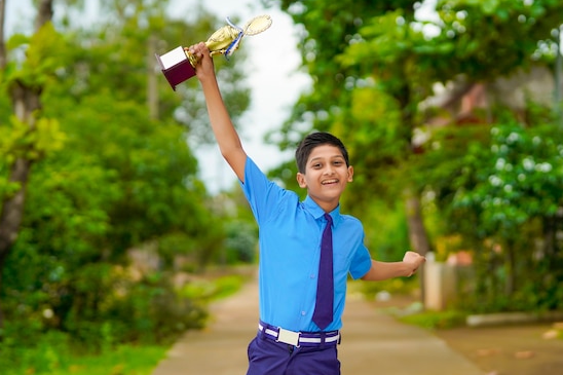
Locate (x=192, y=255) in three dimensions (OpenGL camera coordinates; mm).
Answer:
(-3910, -2984, -40973)

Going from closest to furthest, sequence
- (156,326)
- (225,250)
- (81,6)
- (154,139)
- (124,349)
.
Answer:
(124,349), (156,326), (154,139), (81,6), (225,250)

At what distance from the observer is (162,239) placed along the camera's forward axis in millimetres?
17491

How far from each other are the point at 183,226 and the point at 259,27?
44.2ft

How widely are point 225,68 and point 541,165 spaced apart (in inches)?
997

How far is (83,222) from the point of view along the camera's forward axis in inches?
417

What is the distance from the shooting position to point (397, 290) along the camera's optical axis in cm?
2401

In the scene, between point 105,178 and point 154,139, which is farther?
point 154,139

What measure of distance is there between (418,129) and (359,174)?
1348 millimetres

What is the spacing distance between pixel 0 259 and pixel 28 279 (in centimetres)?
102

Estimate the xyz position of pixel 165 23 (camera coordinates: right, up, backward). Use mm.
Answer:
(-3392, 4825, -27347)

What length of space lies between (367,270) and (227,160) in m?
0.87

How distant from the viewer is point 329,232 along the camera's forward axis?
3868 millimetres

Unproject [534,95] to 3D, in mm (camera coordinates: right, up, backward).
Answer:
(4457, 1627, -16289)

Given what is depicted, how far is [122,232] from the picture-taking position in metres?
15.1

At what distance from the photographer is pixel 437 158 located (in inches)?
548

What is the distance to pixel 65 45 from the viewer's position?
30.7 ft

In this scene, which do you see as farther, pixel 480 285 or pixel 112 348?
pixel 480 285

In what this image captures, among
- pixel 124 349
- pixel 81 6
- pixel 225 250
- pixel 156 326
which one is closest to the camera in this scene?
pixel 124 349

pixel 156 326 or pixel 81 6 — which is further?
pixel 81 6

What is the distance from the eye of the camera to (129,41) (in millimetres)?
27222

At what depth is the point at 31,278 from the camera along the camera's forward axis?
10484 millimetres

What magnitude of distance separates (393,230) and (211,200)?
6596 mm
